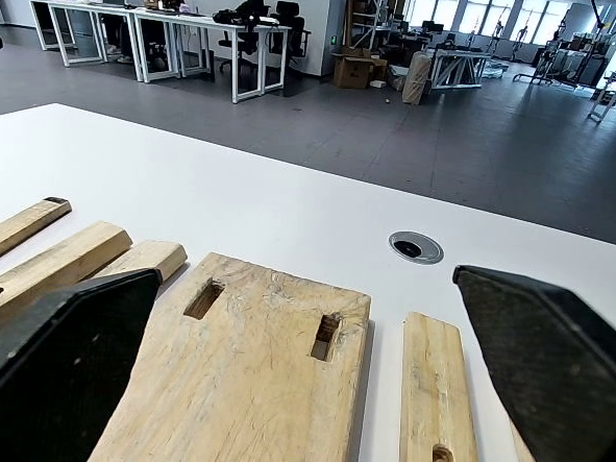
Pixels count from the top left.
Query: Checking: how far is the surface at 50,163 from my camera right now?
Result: 16.5 in.
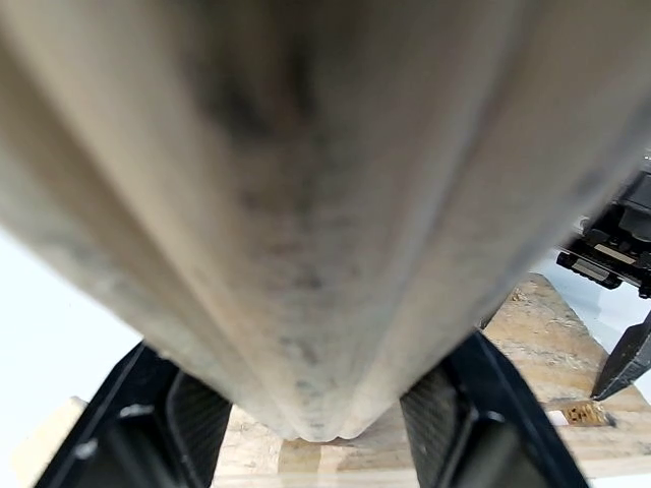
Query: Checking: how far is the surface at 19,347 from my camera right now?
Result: 7.4 in.
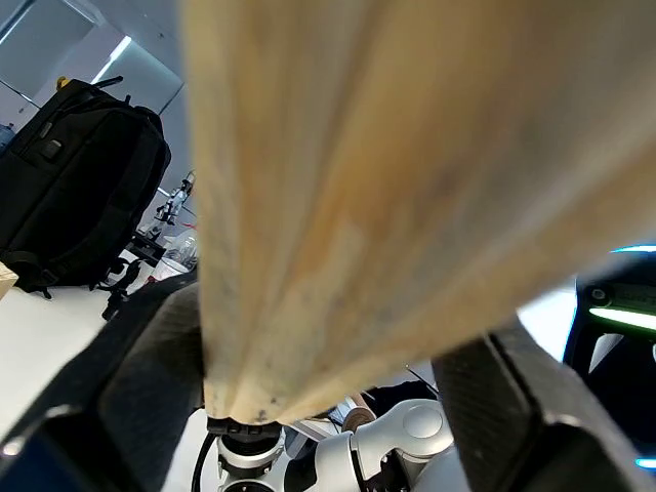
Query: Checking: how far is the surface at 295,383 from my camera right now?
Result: 2.7 in.
